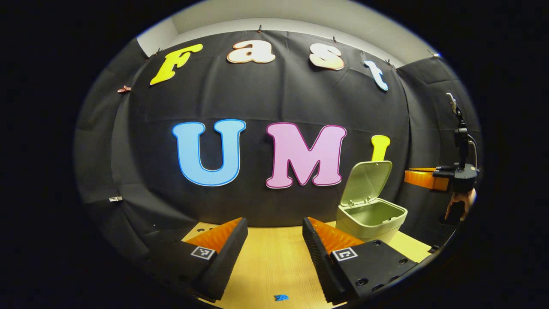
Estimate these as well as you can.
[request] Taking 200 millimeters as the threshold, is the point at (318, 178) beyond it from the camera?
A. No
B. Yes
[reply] B
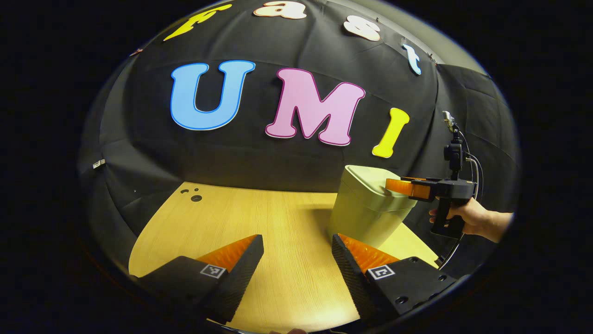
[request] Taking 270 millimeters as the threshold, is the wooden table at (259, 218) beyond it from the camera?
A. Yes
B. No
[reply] A
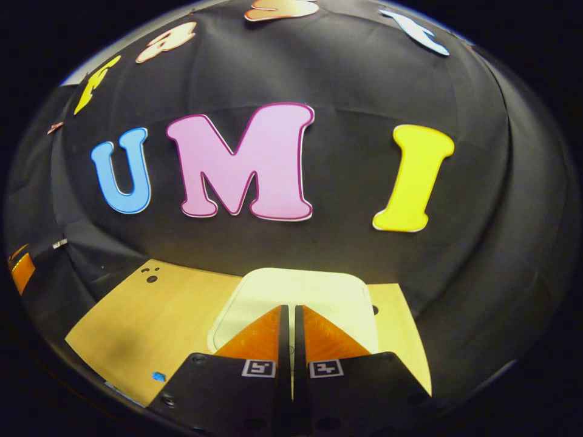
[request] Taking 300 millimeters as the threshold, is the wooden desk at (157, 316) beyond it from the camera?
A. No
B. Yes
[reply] B
